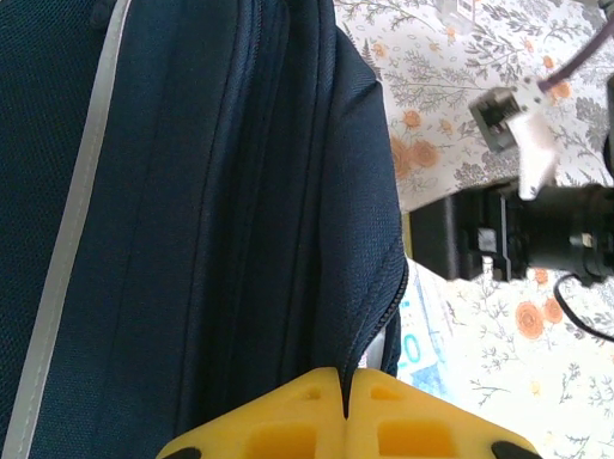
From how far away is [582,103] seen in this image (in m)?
0.612

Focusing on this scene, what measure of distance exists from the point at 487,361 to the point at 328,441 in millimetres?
413

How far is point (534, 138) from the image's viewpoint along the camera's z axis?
28.9cm

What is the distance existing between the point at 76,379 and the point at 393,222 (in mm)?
89

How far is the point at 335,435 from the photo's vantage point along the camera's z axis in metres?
0.067

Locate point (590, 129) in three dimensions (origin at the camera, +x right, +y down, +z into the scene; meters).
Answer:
(0.385, -0.136, 0.604)

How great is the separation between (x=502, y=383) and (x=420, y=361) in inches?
3.76

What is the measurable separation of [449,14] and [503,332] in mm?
366

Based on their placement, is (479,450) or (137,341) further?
(137,341)

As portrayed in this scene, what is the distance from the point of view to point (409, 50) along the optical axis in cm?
49.8

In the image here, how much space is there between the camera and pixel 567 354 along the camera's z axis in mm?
477

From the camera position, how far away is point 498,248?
287mm

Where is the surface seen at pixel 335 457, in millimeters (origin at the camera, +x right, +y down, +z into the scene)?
(4, 31, 63)

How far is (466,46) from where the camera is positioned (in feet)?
1.774

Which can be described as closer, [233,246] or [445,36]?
[233,246]

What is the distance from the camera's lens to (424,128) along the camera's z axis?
47.6 cm

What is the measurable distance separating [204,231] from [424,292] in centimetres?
33.4

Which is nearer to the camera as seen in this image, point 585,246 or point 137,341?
point 137,341

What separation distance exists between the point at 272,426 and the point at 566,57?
0.718 m

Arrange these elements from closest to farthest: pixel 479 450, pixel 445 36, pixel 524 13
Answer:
1. pixel 479 450
2. pixel 445 36
3. pixel 524 13

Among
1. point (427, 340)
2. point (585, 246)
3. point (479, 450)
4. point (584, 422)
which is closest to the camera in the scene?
point (479, 450)

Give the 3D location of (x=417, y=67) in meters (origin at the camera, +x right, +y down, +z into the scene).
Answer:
(0.120, -0.176, 0.496)

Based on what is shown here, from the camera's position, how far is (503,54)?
22.26 inches
